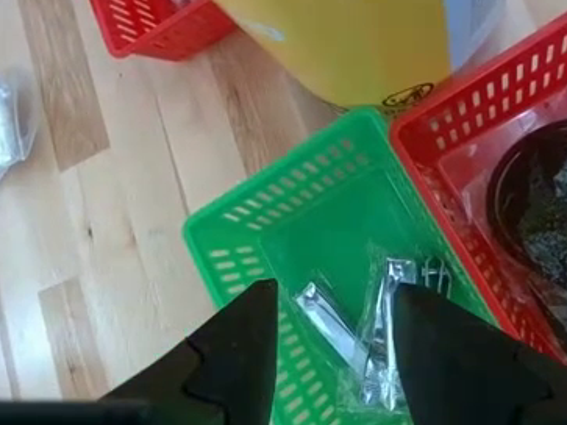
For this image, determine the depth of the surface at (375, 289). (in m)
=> 0.259 metres.
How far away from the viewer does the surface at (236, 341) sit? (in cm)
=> 7.6 centimetres.
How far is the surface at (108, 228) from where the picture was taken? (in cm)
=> 34.1 centimetres.
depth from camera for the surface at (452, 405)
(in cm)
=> 7.6 centimetres.
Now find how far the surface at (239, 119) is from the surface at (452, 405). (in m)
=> 0.257 metres.
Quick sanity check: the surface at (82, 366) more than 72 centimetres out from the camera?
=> No.
